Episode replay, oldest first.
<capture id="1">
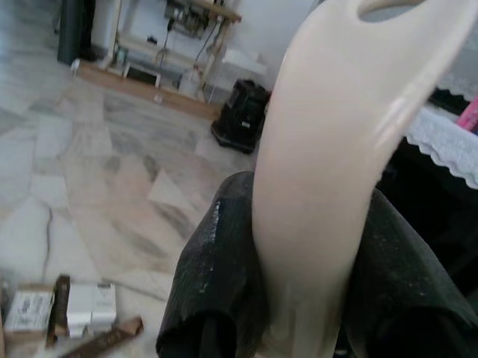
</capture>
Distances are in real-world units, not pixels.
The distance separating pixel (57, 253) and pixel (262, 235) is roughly 1.015 m.
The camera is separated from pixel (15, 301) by 0.718 m.
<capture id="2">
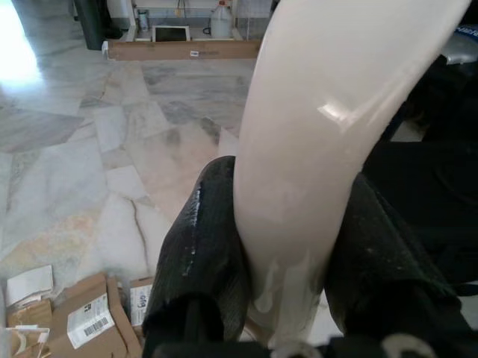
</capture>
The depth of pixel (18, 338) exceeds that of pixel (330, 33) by 0.591 m.
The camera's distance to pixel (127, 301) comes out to 0.744 m.
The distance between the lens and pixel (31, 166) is 1.102 m.
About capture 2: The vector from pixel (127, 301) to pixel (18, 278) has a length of 0.308 m.
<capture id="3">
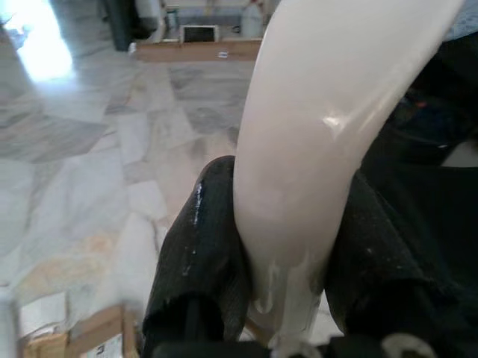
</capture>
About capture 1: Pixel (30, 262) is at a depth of 0.843 m.
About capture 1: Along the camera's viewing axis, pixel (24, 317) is 0.696 m out.
